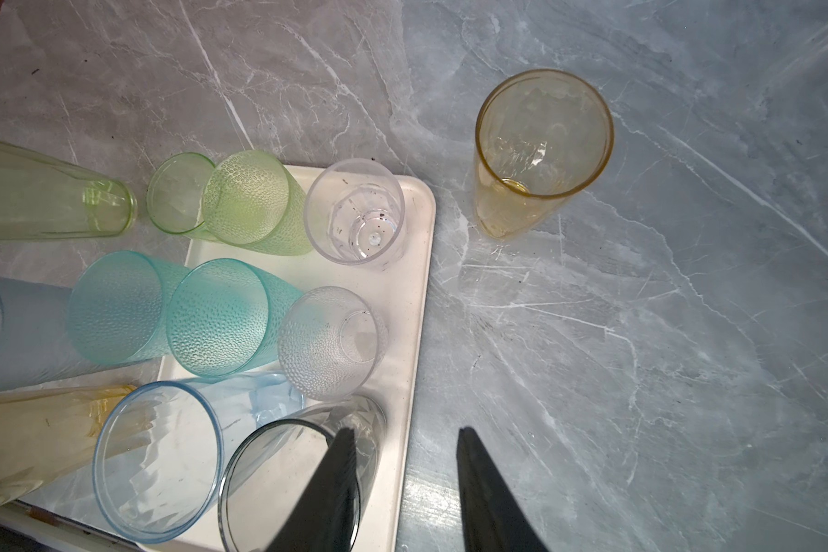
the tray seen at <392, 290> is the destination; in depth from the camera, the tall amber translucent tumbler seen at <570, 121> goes farther
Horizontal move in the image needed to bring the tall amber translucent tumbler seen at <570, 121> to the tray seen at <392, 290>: left.
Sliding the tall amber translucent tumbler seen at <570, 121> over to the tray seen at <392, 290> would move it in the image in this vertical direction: down.
